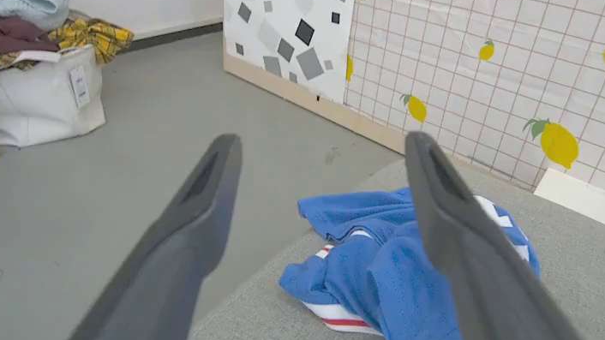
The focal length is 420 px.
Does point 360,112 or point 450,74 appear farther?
point 360,112

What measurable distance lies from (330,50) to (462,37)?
390mm

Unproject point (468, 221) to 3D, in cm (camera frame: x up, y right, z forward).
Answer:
(-0.9, 3.1, 7.9)

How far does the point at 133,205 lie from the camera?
38.58 inches

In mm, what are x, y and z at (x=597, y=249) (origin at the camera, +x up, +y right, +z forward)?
(-78, 290, 414)

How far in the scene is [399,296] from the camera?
28.9 centimetres

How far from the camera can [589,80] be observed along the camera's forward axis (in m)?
0.808

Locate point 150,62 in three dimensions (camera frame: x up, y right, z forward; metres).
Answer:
(0.439, -0.615, 1.650)

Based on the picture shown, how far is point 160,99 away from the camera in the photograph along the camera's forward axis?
1399mm

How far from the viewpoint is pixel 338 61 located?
3.902 ft

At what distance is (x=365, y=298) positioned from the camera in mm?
315

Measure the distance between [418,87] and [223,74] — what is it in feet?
2.662

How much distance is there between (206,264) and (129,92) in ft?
4.894

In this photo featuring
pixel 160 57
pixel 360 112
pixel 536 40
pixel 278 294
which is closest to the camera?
pixel 278 294

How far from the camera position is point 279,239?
93.1 cm

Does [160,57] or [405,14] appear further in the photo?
[160,57]

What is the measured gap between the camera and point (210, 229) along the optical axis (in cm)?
8.6

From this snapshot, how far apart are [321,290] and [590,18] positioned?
0.786 m

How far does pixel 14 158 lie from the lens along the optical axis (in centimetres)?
108.8

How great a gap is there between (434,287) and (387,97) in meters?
0.923

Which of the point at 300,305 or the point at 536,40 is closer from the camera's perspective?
the point at 300,305

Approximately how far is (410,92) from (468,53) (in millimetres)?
187

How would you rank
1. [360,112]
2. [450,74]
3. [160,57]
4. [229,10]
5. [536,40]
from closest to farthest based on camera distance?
[536,40], [450,74], [360,112], [229,10], [160,57]
